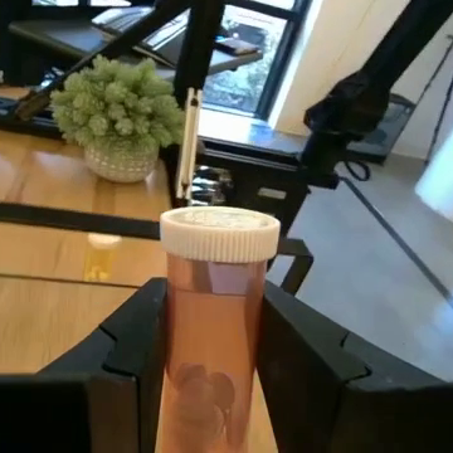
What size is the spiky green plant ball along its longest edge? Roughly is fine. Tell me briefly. close to 0.15 m
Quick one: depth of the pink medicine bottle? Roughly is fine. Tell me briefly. The depth is 0.09 m.
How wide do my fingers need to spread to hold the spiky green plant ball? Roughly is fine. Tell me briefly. It measures about 0.11 m.
